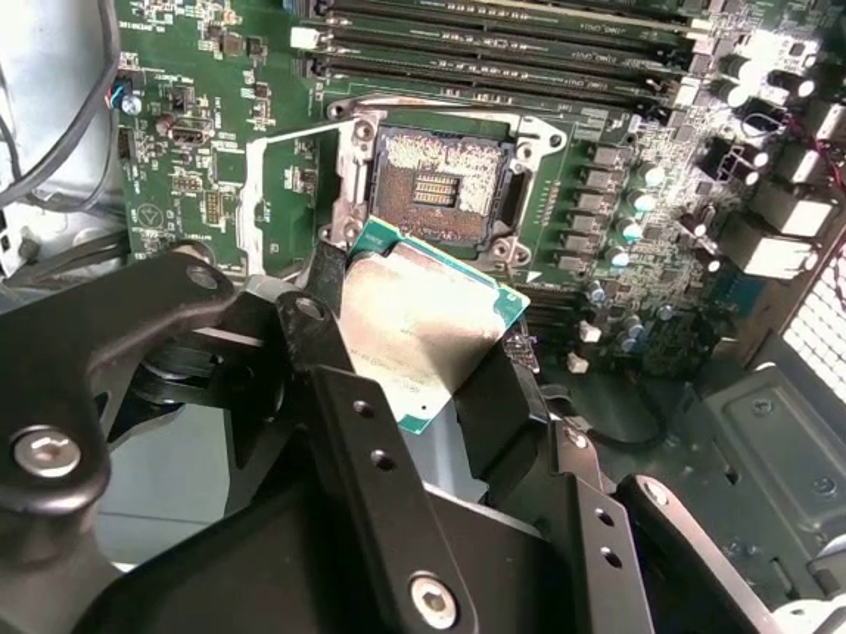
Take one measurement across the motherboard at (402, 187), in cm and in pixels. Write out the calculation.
Actual size ≈ 30.7 cm
Edges: (127, 187), (834, 187)
Size in the image = 834 − 127 = 707 px
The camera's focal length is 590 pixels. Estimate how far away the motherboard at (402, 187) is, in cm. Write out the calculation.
Distance = focal length × actual size / size in the image = 590 × 30.7 / 707 = 25.6 cm
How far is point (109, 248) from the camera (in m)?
0.298
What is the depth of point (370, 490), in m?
0.073
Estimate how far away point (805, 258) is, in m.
0.247
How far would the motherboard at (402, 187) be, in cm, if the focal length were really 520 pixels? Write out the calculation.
Distance = focal length × actual size / size in the image = 520 × 30.7 / 707 = 22.6 cm
